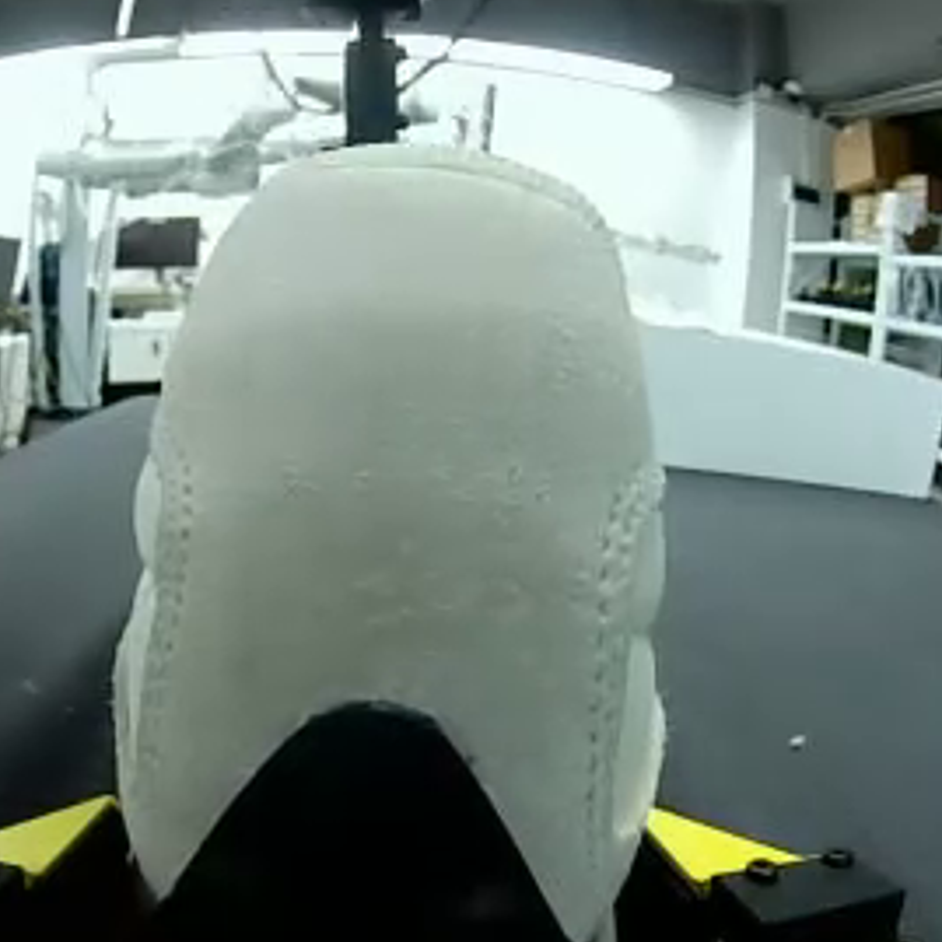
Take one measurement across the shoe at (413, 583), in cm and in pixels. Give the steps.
Actual size ≈ 6.1 cm
Edges: (142, 564), (659, 601)
Size in the image = √((659 − 142)² + (601 − 564)²) = 518 px
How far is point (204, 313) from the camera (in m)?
0.085
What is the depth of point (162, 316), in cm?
326.9
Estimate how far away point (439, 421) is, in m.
0.078
